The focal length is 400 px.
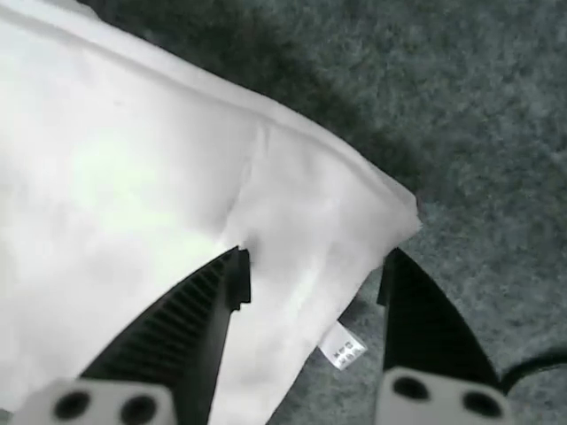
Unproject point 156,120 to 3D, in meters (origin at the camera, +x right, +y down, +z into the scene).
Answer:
(-0.038, -0.027, 0.127)

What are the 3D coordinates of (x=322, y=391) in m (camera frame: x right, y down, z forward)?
(0.018, 0.076, 0.165)

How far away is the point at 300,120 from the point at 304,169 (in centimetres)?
1.5

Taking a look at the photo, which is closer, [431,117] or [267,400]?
[431,117]

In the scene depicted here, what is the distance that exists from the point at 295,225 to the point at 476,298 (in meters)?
0.065

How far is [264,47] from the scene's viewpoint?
11.9cm

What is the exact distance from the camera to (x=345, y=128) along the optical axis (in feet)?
0.401

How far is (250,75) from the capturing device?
123mm

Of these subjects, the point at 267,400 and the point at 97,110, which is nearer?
the point at 97,110

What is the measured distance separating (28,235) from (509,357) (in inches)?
7.30

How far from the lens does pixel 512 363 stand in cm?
14.0

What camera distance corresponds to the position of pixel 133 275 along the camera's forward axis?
15.7 centimetres

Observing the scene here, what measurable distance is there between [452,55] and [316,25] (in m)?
0.038

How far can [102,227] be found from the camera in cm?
15.2

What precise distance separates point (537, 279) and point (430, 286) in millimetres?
46

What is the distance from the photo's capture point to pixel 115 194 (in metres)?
0.143

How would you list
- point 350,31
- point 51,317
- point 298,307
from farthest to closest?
point 51,317, point 298,307, point 350,31

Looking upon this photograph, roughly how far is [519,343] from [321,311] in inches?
2.65

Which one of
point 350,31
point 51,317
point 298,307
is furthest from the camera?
point 51,317

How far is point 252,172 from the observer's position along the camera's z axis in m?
0.128

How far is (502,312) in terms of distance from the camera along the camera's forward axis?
0.133 meters

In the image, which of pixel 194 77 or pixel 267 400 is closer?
pixel 194 77

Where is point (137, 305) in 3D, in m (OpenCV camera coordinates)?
(-0.056, 0.039, 0.161)
